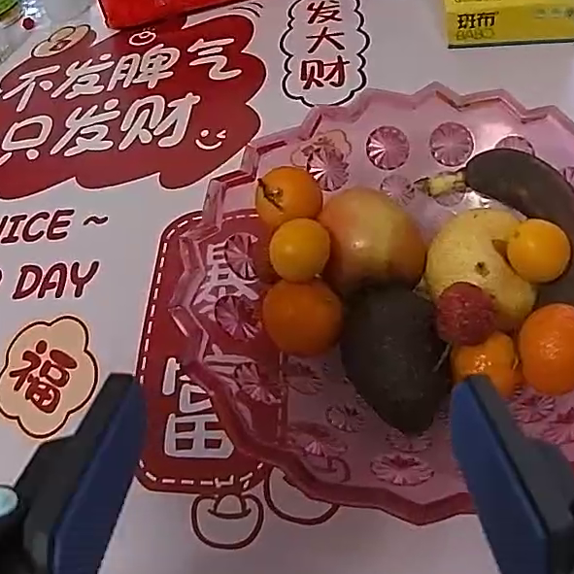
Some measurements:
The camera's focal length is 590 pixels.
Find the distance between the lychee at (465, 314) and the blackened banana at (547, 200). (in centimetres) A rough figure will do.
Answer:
Around 10 cm
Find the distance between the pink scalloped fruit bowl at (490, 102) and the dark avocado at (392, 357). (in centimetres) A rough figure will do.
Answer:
Around 19 cm
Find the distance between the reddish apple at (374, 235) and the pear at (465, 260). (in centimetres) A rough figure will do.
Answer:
Around 5 cm
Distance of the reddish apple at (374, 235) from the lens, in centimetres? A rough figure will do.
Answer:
Around 31 cm
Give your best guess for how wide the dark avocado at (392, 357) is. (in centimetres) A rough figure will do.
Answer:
Around 5 cm
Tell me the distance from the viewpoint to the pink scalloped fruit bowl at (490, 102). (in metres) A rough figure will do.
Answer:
Around 0.37 m
